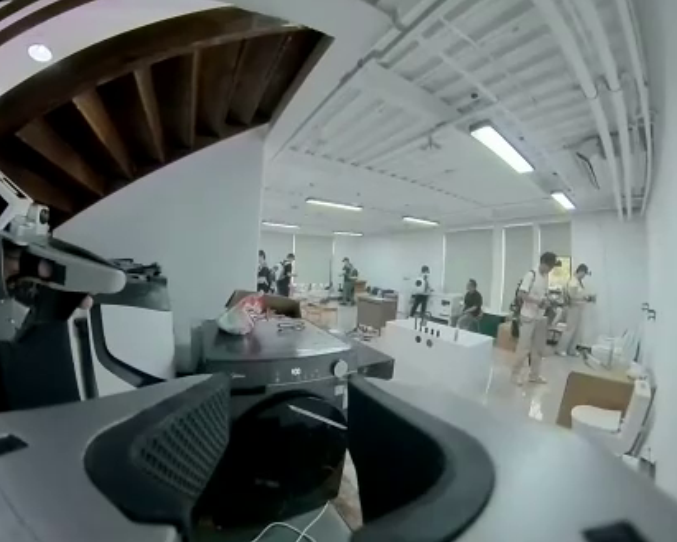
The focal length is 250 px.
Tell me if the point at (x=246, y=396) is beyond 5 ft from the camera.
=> no
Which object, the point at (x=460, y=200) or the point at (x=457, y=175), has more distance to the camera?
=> the point at (x=460, y=200)
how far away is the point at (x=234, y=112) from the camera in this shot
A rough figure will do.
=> 6 ft
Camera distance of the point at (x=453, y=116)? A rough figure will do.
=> 7 ft
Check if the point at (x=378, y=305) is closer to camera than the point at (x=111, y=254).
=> no
